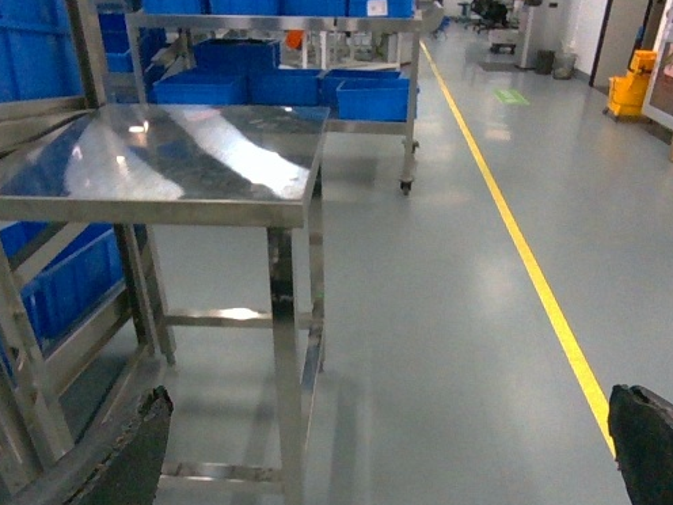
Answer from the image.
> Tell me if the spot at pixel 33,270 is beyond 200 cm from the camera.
No.
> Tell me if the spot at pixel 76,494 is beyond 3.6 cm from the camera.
Yes.
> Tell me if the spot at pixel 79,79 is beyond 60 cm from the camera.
Yes.
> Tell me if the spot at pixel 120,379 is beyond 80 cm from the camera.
Yes.
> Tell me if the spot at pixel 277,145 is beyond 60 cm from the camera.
Yes.
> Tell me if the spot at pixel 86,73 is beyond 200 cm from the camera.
No.
